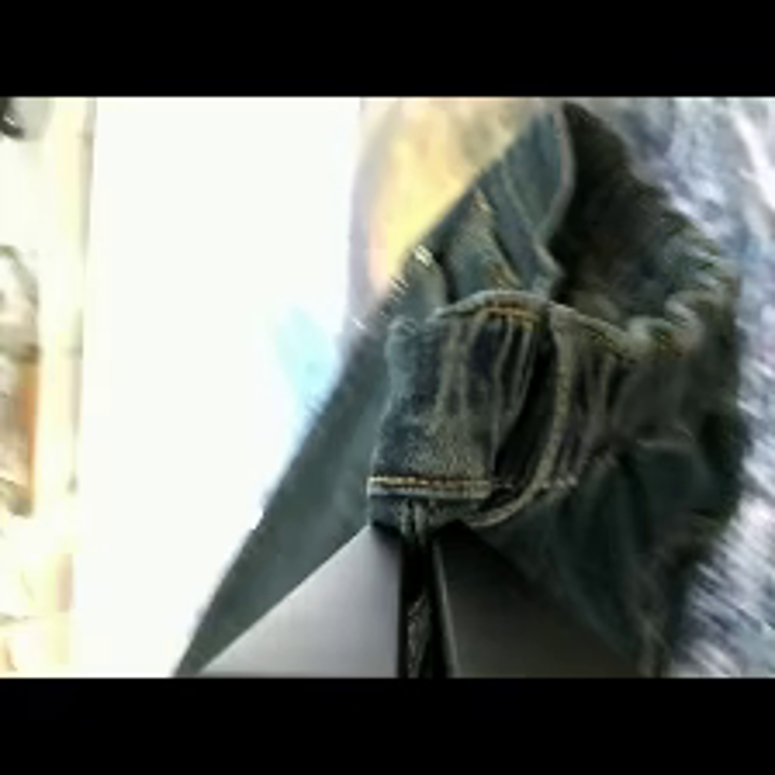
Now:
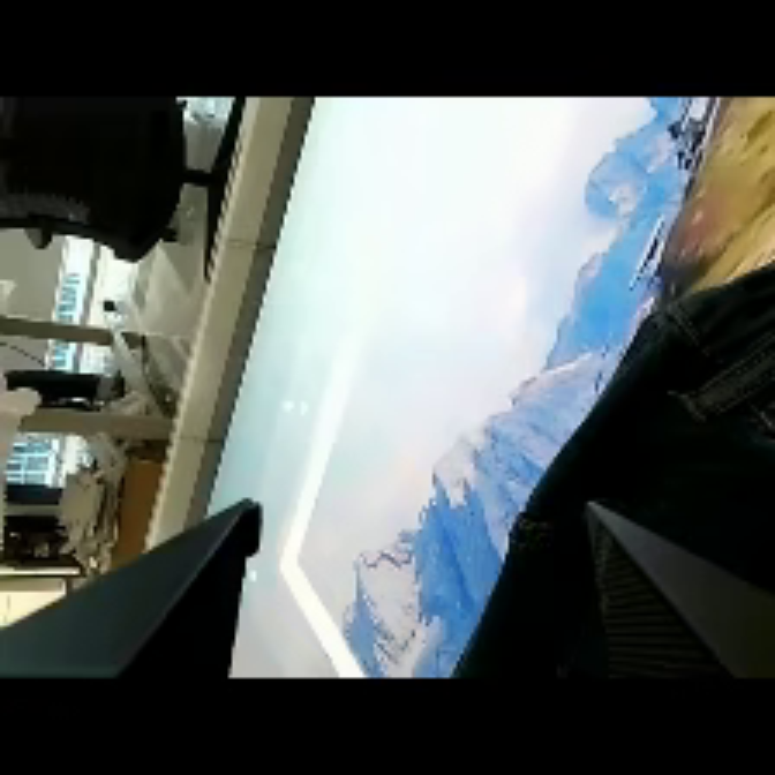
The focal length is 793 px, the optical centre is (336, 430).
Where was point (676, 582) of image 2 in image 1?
on the gripper
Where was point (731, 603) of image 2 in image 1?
on the gripper
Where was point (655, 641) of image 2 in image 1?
on the gripper
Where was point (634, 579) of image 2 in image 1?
on the gripper
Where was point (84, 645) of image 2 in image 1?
on the gripper
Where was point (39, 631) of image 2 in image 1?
on the gripper
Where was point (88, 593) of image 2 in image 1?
on the gripper
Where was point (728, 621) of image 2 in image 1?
on the gripper
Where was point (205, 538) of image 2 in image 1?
on the gripper
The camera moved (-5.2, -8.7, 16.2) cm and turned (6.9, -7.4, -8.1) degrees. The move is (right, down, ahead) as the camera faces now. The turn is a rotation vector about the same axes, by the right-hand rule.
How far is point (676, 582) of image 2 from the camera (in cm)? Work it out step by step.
Same point in image 1: it moves with the camera, so can't triangulate
Depth ≈ 12.5 cm
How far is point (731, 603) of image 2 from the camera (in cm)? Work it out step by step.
Same point in image 1: it moves with the camera, so can't triangulate
Depth ≈ 11.7 cm
